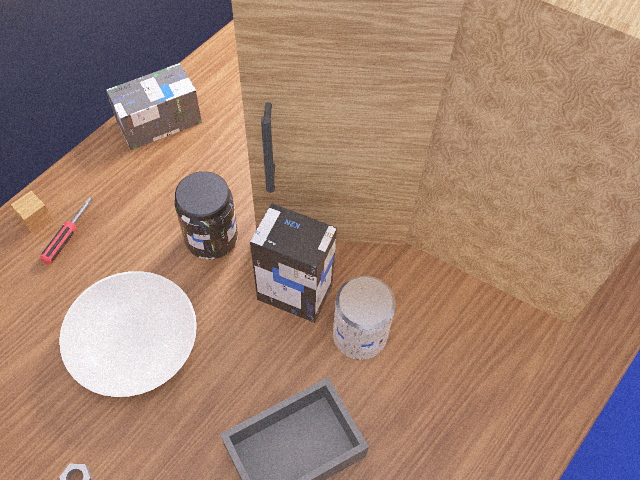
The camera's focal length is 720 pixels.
(1) Which has more distance from the camera: the jar at (206, 215) or the box at (155, 106)?
Solution: box
(2) Which is farther from the spot the photo was taken from, the block at (31, 211) or the surface at (606, 87)?
Solution: block at (31, 211)
(3) Work out how far the surface at (261, 410) is from the camera's viewpoint. [mm]
Solution: 933
